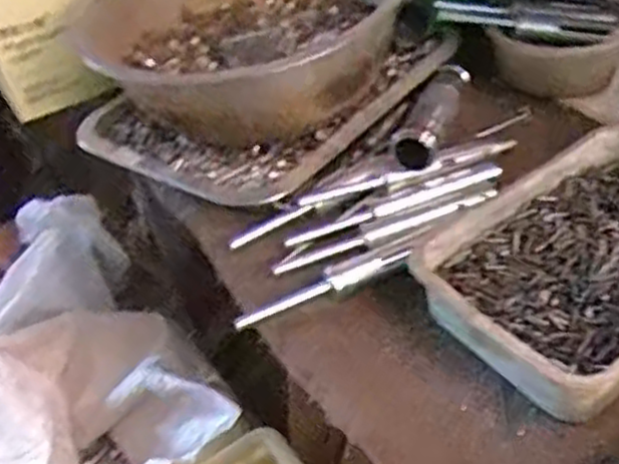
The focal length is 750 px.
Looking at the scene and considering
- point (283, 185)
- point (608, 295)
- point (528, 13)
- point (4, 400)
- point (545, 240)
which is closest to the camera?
point (608, 295)

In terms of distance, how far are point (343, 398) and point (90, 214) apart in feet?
1.97

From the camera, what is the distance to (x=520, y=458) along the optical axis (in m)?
0.34

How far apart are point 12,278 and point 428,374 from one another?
2.168ft

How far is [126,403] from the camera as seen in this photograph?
2.888 ft

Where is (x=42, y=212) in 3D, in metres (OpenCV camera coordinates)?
(-0.311, -0.022, 0.917)

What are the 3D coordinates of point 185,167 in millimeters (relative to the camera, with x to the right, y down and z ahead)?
(-81, -42, 507)

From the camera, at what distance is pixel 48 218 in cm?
91.0

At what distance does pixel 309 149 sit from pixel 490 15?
171mm

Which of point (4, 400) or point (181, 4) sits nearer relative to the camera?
point (181, 4)

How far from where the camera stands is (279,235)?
0.47 metres

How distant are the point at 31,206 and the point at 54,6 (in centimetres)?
41.5

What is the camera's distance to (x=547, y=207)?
1.389ft

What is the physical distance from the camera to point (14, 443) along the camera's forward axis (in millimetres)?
828

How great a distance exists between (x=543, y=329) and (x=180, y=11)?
37.0cm

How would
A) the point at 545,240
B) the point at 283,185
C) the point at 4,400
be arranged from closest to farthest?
the point at 545,240
the point at 283,185
the point at 4,400

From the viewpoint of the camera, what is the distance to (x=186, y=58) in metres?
0.53

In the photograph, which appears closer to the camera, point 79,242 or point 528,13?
point 528,13

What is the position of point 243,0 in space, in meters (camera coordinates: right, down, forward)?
(-0.051, -0.182, 0.603)

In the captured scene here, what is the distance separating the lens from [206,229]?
0.49 m

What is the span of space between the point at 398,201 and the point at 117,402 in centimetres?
54.0

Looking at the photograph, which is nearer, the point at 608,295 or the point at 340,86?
the point at 608,295

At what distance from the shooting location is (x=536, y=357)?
33.2 centimetres
